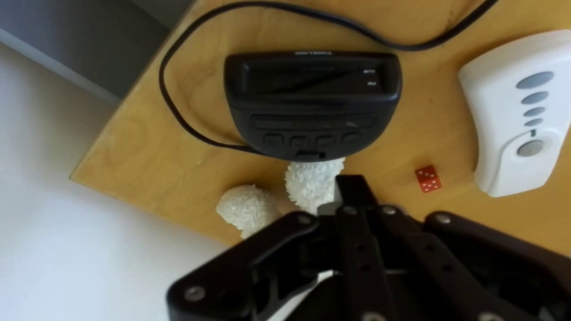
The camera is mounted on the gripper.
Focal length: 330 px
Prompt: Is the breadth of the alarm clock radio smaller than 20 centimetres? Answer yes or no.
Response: Yes.

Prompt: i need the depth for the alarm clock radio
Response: 17.2 centimetres.

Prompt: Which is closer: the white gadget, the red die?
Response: The white gadget.

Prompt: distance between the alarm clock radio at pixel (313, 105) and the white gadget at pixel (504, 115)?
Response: 11.6 centimetres.

